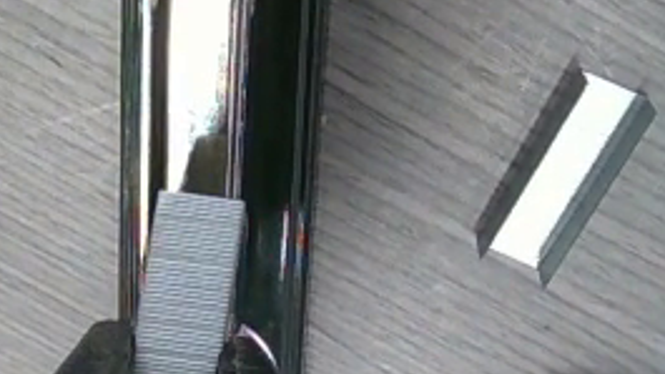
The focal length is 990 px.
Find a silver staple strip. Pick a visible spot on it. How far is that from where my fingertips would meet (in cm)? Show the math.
Where the fingertips would meet: at (173, 351), depth ≈ 14.9 cm
Silver staple strip: at (196, 234), depth ≈ 13.5 cm
Ahead = object depth - fingertip depth = 13.5 - 14.9 = -1.4 cm
Right of the fingertips ≈ 0.3 cm
Down from the fingertips ≈ -1.8 cm
Straight-line distance = √(ahead² + right² + down²) = √((-1.4)² + 0.3² + (-1.8)²) = 2.3 cm
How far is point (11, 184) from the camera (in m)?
0.191
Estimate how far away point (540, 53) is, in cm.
16.2
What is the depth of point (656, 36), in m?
0.158
